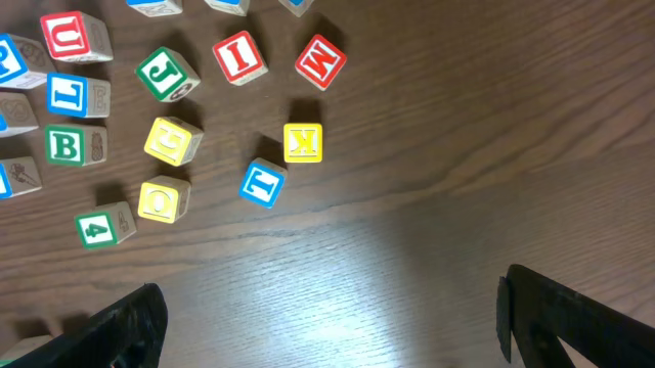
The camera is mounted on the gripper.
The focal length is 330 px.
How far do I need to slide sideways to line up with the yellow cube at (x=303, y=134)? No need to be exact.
Probably 0.02m to the left.
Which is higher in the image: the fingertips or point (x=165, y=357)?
In the image, the fingertips appear higher than point (x=165, y=357).
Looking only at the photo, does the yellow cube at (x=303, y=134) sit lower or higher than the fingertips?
In the photo, the yellow cube at (x=303, y=134) appears higher than the fingertips.
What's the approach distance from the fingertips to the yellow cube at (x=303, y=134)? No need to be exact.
0.18m ahead.
